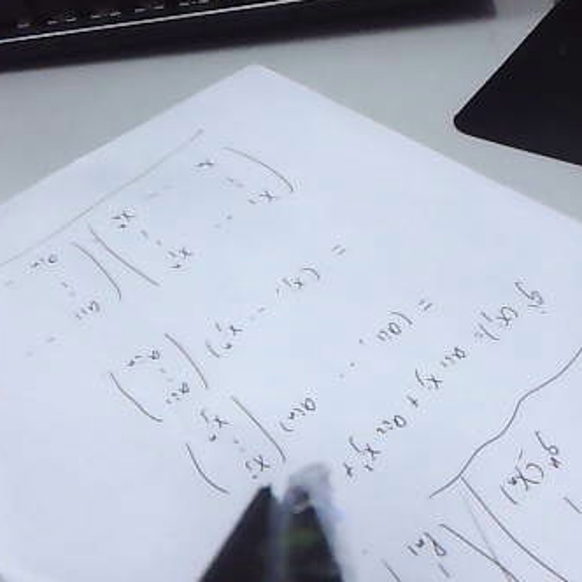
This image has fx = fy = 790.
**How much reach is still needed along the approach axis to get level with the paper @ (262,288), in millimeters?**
158 mm forward.

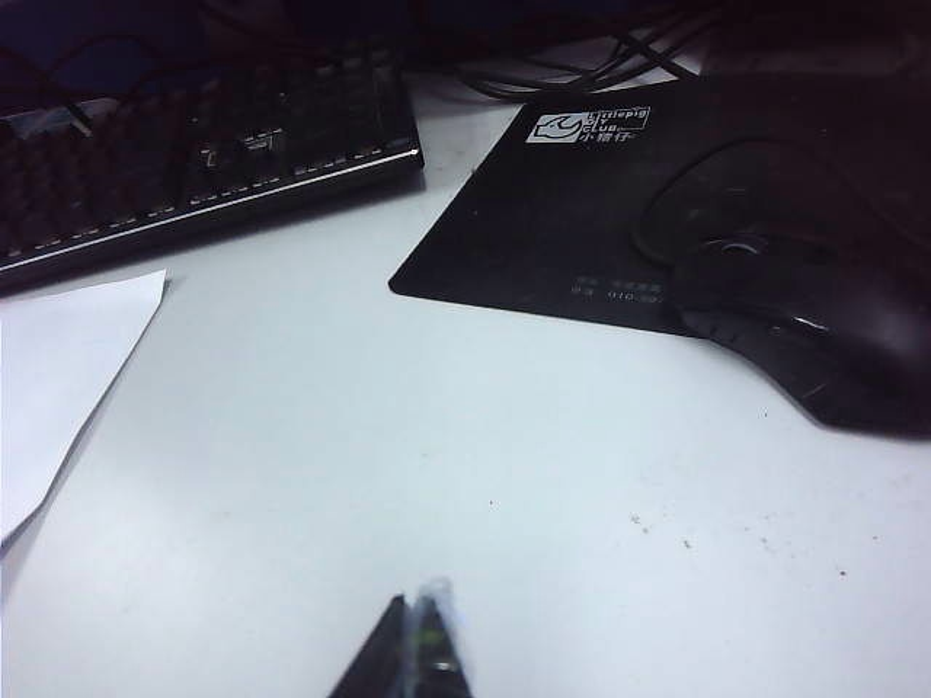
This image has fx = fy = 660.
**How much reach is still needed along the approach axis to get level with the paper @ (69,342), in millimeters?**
234 mm forward.

